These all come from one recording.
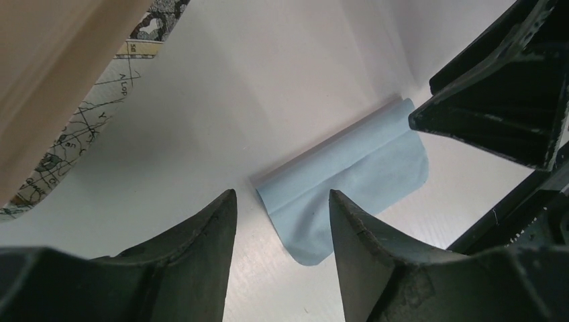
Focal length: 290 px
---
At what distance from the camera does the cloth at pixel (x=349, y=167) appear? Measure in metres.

0.209

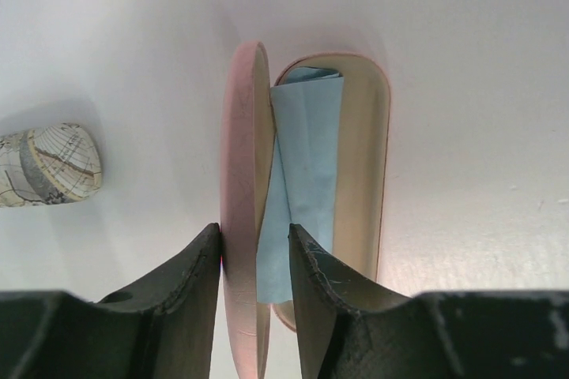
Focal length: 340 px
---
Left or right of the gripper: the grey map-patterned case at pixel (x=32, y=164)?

left

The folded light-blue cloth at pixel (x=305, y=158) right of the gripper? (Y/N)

Y

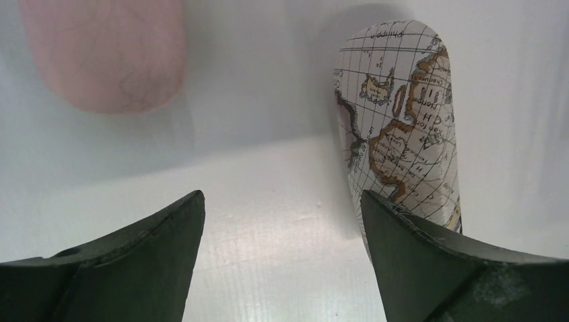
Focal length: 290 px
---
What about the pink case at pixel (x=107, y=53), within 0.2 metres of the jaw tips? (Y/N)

Y

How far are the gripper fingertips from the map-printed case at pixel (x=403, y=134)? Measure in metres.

0.065

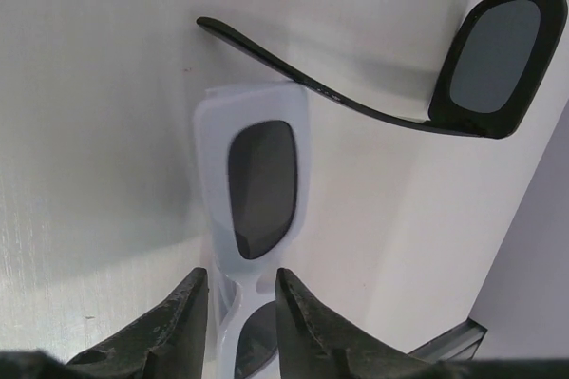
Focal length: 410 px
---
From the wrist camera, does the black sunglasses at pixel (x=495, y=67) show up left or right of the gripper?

right

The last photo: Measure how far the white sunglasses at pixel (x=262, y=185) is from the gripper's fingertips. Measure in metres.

0.034

